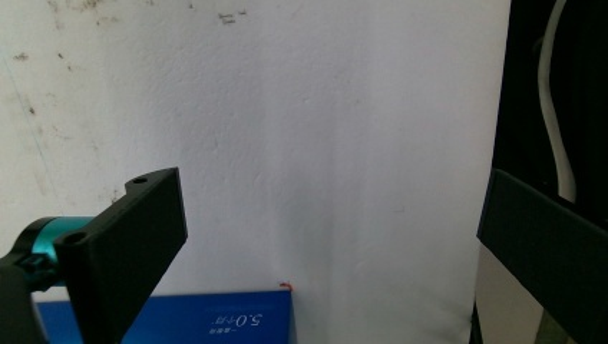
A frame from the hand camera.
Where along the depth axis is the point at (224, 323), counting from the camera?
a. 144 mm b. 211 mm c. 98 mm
b
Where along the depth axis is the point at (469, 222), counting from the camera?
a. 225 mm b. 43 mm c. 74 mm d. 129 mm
a
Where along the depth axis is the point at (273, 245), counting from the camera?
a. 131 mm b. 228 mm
b
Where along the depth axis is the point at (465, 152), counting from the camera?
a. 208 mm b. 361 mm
a
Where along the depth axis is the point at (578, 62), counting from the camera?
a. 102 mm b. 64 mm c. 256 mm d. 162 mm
c
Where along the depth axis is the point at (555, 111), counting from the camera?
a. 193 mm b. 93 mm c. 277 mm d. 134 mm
c
